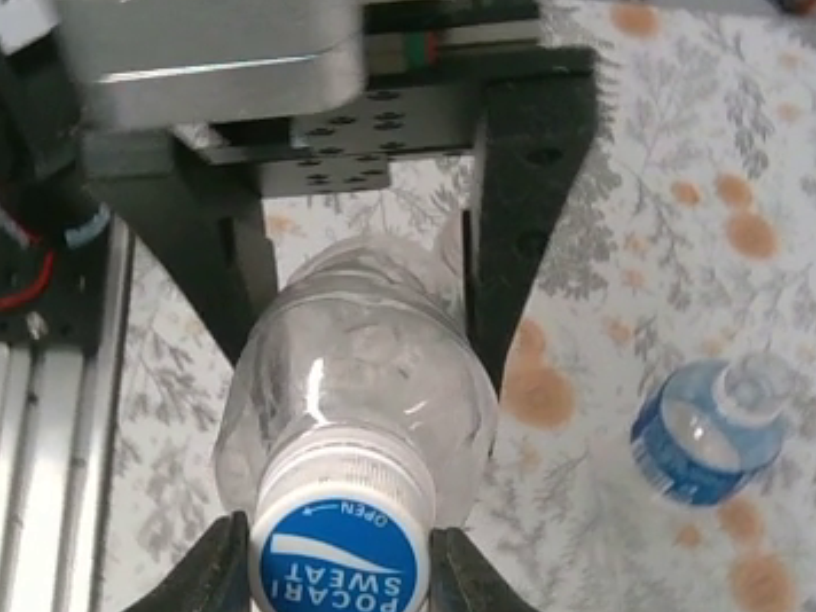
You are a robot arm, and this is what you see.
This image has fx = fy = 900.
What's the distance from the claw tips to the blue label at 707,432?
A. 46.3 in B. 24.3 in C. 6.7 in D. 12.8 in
D
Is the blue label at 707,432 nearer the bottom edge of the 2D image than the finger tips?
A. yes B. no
B
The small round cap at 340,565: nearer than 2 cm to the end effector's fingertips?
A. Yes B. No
A
